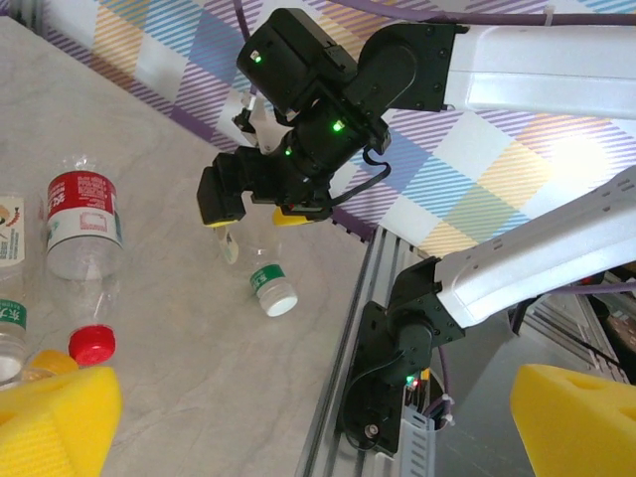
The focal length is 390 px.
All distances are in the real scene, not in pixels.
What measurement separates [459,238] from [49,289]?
2.052 feet

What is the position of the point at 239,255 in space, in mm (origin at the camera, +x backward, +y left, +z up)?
(-504, 93, -21)

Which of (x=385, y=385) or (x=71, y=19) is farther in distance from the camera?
(x=71, y=19)

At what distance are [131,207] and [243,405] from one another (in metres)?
0.272

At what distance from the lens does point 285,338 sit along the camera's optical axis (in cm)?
44.5

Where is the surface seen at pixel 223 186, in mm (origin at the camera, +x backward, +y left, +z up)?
(-374, 85, 51)

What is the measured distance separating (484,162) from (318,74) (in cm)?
42.1

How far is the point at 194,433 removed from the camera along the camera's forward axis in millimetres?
328

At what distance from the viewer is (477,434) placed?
1.566ft

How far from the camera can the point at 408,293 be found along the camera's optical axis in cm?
39.1

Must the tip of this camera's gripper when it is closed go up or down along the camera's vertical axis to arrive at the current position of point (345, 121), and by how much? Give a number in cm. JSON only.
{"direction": "up", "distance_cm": 13.0}

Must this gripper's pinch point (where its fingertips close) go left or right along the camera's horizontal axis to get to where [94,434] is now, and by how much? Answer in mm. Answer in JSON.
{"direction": "left", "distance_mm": 48}

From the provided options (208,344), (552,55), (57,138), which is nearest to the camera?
(552,55)

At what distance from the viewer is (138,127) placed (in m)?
0.591

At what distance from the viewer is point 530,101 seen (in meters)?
0.275

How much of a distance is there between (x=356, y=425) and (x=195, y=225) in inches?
12.02

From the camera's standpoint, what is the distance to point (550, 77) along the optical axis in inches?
10.40

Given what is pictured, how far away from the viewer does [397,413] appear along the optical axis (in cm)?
42.9

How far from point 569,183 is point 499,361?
30.3cm

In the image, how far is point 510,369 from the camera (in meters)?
0.603

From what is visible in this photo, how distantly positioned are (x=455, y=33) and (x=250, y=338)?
13.27 inches

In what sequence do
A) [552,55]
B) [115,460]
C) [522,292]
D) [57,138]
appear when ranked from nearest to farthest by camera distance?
1. [552,55]
2. [115,460]
3. [522,292]
4. [57,138]

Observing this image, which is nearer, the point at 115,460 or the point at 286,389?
the point at 115,460

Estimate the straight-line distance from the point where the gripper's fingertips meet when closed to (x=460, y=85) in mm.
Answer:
261

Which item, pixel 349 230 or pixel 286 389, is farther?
pixel 349 230

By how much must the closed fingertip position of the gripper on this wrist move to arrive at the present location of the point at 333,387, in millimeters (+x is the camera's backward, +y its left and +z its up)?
(-337, -22, -127)

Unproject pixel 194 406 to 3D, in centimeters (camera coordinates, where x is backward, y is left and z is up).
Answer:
(-34.3, 10.4, -14.8)
